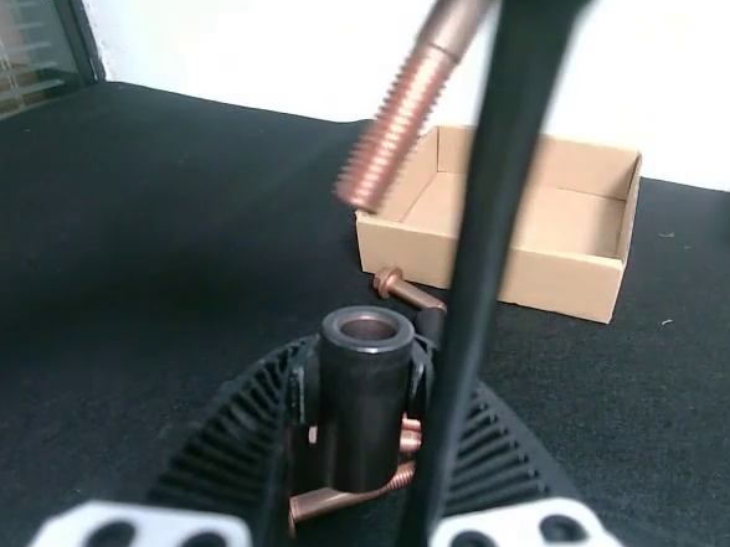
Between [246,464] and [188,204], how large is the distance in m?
0.393

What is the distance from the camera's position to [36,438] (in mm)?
276

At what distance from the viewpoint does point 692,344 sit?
30.5cm

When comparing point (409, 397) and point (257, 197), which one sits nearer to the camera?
point (409, 397)

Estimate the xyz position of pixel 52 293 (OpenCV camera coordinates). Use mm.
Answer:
(-203, 13, 370)

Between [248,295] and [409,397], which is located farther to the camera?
[248,295]

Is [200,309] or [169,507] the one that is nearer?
[169,507]

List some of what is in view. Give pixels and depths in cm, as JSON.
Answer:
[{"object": "sleeve", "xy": [360, 408], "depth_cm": 11.7}]

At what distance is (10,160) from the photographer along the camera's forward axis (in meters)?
0.556

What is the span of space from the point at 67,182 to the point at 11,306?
18.0 centimetres

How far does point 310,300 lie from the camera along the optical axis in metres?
0.344

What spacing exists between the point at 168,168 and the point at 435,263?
297 mm

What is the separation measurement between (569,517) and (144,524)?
58mm

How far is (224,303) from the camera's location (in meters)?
0.350

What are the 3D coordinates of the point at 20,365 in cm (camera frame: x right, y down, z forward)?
(-19.2, 5.1, 31.8)

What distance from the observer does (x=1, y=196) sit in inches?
19.35

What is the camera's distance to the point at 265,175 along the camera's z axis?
486 millimetres

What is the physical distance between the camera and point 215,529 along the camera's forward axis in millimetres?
76
